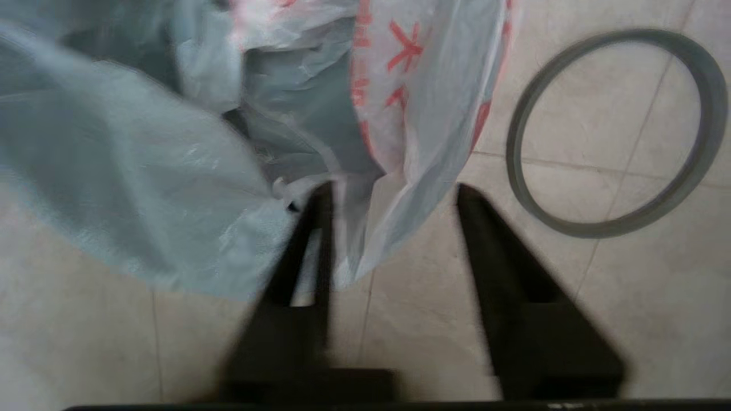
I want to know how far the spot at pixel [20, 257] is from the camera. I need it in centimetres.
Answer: 48.7 cm.
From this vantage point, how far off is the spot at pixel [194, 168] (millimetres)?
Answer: I'd estimate 184 mm.
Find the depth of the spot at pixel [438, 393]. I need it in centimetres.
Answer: 59.1 cm.
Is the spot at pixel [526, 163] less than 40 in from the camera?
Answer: yes
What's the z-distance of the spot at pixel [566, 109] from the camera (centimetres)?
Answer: Roughly 43.4 cm from the viewpoint.
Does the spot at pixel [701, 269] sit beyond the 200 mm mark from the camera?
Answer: yes
